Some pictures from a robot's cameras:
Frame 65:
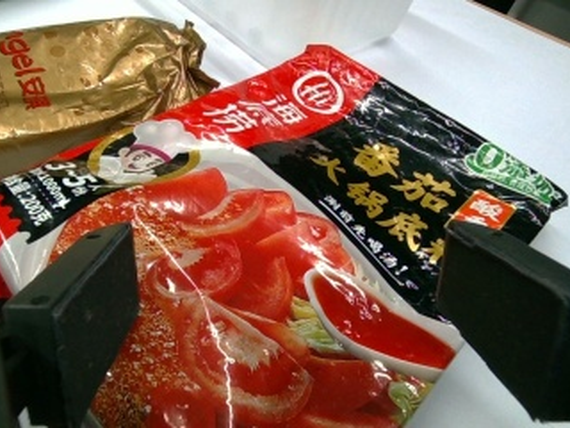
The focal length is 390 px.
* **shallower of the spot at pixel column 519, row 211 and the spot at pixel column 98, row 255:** spot at pixel column 98, row 255
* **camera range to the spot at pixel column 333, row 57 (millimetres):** 213
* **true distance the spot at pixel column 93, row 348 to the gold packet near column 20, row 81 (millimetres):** 141
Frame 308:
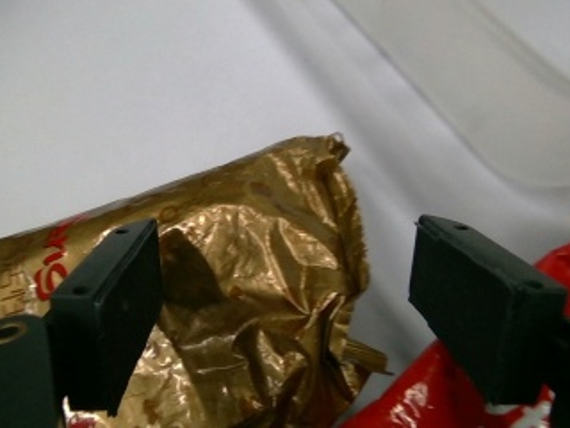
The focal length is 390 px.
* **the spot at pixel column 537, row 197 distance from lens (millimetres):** 132
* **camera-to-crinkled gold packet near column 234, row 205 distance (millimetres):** 99
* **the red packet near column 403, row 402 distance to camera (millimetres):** 85
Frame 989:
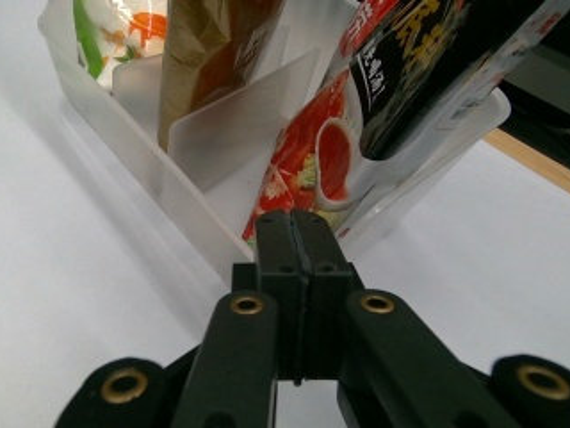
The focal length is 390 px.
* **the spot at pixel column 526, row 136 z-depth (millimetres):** 1744
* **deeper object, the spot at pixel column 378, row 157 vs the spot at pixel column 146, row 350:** spot at pixel column 146, row 350
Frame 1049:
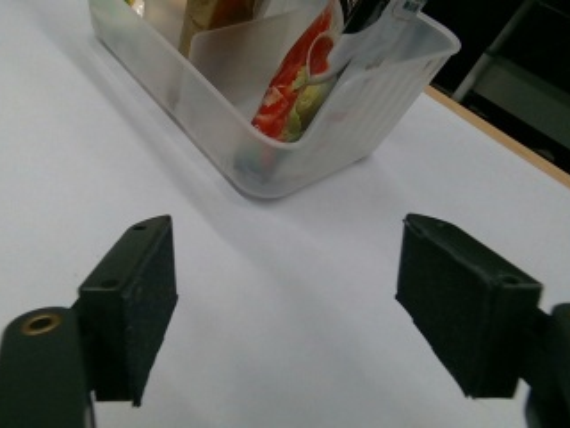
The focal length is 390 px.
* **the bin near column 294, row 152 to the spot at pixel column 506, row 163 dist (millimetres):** 253
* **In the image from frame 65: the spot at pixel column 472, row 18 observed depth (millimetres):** 366
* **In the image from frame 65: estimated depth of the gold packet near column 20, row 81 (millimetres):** 153
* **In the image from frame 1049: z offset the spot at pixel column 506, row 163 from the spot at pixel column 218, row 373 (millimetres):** 196
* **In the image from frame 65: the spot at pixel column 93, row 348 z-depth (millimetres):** 65
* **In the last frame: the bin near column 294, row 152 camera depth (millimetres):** 192
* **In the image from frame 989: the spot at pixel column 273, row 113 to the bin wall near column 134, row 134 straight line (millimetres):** 91
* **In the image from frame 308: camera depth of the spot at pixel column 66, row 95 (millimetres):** 178
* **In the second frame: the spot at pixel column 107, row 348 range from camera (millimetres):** 60
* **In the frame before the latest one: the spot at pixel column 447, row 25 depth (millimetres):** 96
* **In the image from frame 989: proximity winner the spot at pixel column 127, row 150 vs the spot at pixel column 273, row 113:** spot at pixel column 127, row 150
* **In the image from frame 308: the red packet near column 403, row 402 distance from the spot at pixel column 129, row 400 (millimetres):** 65
